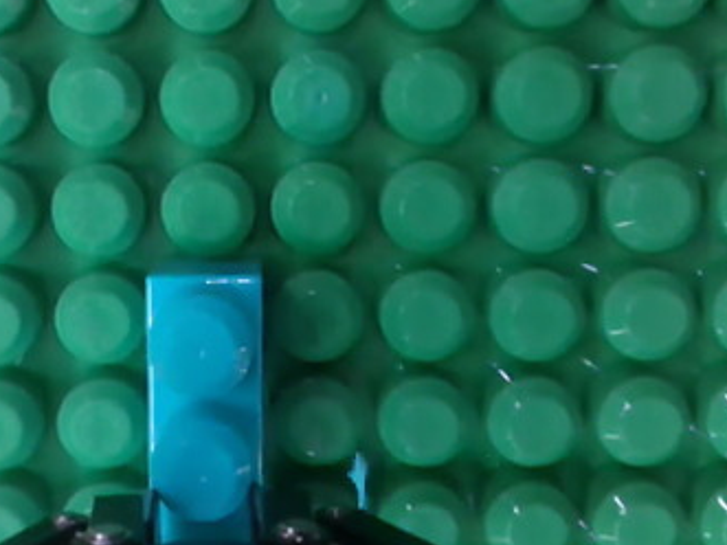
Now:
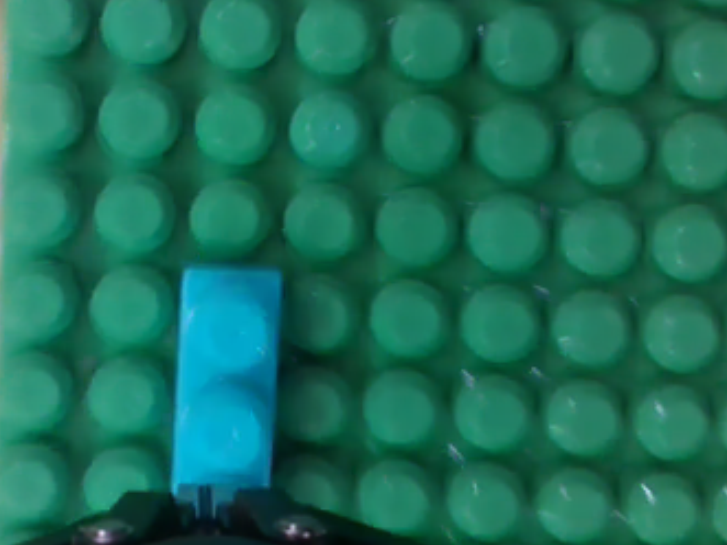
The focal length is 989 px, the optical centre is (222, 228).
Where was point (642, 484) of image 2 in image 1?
[717, 495]
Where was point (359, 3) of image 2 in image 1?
out of view
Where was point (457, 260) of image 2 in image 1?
[481, 241]
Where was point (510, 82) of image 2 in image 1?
[532, 22]
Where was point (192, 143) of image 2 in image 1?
[158, 123]
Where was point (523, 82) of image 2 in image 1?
[548, 21]
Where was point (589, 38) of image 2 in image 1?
out of view
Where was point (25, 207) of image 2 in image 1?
out of view
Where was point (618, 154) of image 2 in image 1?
[668, 103]
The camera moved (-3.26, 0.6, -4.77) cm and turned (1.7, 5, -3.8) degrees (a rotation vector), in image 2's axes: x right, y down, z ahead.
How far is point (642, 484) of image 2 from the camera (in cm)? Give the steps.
Match in image 1: (717, 495)
Lens distortion: small
Without the rotation = (717, 495) rotated by (-1.7, -5, 3.8) degrees = (598, 545)
Parallax in y = 545 - 484 = 61 px
Pixels from centre = 545 - 228 = 317 px
Depth = (focal length * move down - pixels from centre * move ahead) / parallax = (989 * 0.6 - 317 * (-4.77)) / 61 = (593.4 - (-1512.09)) / 61 = 2105.49 / 61 = 34.5 cm
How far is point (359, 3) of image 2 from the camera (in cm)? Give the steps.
Match in image 1: out of view, so can't triangulate
Estimated depth: about 33.6 cm
